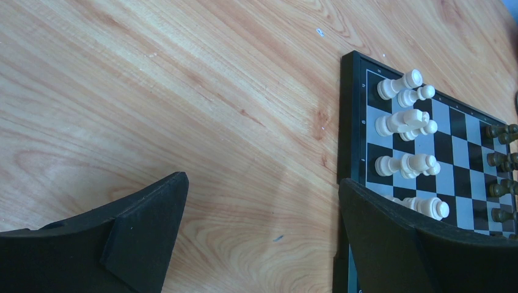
Tell me whether the jaws would still fall short of the board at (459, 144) once pushed 0.04 metres along their axis. Answer yes or no.
Answer:
yes
Lateral offset direction of the board relative to the TCP: left or right?
Answer:
right
Left of the end effector or right of it, where's the dark pawn at (501, 216)?
Answer:
right
